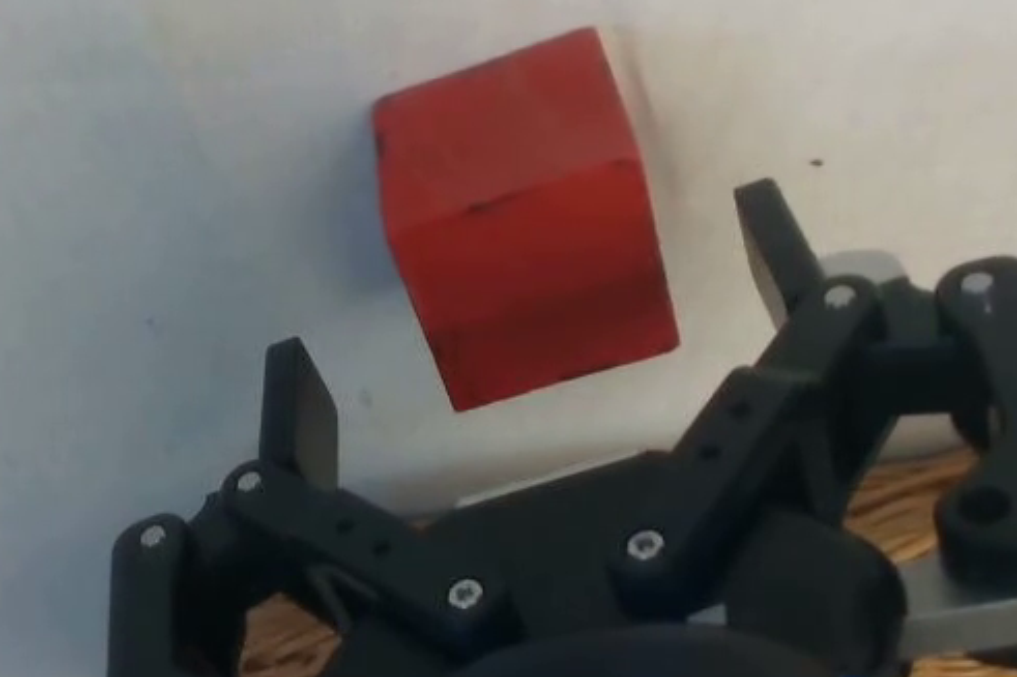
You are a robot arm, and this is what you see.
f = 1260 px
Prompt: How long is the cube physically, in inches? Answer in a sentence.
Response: At full length, the cube measures close to 2.7 inches.

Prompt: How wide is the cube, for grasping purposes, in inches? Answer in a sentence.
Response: The estimated width of the cube is 1.9 inches.

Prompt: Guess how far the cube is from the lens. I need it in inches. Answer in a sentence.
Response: The camera sees the cube at a depth of 9.1 inches.

